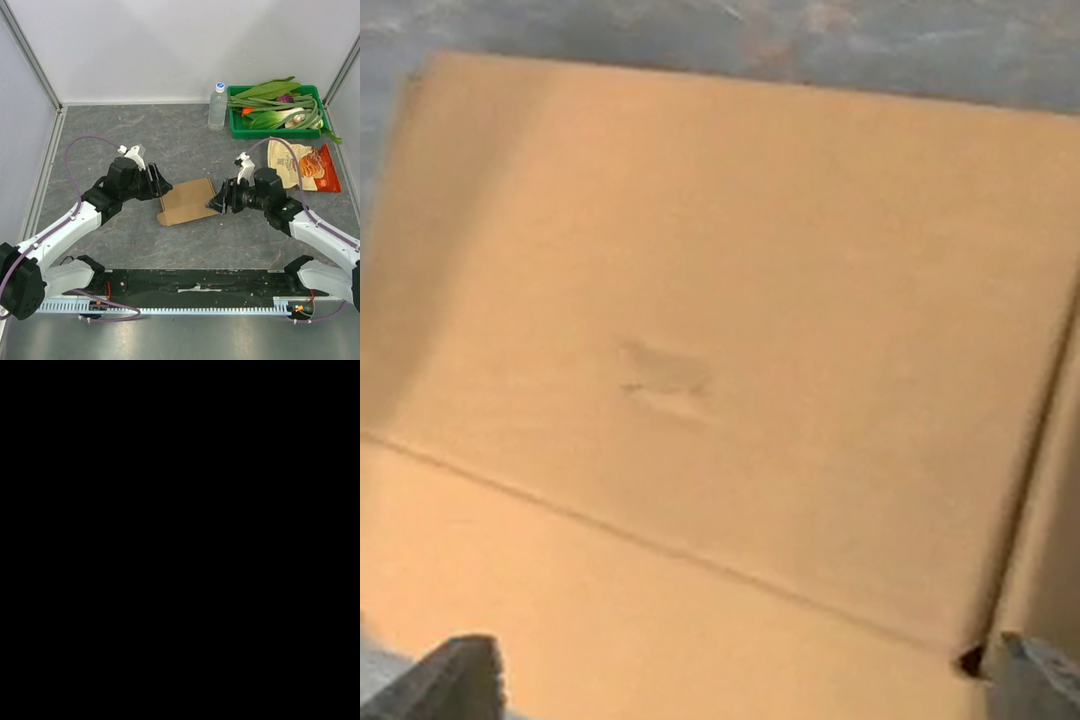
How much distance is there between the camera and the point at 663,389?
0.247 meters

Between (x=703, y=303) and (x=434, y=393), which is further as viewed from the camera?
(x=434, y=393)

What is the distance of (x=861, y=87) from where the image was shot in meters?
0.300

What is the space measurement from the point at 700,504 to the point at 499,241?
0.263 ft

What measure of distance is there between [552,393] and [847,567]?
7.7cm

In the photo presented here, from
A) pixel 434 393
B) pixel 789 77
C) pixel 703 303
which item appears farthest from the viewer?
pixel 789 77

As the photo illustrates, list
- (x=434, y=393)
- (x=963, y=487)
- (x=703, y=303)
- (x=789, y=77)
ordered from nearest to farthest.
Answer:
1. (x=963, y=487)
2. (x=703, y=303)
3. (x=434, y=393)
4. (x=789, y=77)

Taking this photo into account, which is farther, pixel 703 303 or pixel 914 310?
pixel 703 303

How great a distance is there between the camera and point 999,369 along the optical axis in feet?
0.692

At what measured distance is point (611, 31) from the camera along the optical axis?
0.347 m

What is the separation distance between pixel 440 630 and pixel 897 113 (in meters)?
0.146

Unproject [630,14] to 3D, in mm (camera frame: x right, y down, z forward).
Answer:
(-23, -88, 344)

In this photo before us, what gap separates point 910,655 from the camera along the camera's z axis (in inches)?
8.18

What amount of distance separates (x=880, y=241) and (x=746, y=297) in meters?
0.028

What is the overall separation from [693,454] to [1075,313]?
0.244 feet

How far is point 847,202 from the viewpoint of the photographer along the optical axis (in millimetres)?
235

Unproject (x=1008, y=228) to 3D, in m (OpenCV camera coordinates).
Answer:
(0.048, -0.022, 0.216)

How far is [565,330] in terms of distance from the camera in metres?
0.265

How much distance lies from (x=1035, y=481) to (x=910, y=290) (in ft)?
0.132

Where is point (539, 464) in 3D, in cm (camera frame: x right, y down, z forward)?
(-3.6, 2.2, 26.1)

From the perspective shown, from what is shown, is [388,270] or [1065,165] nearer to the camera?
[1065,165]

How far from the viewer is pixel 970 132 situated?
0.226 metres

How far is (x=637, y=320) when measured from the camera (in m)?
0.255
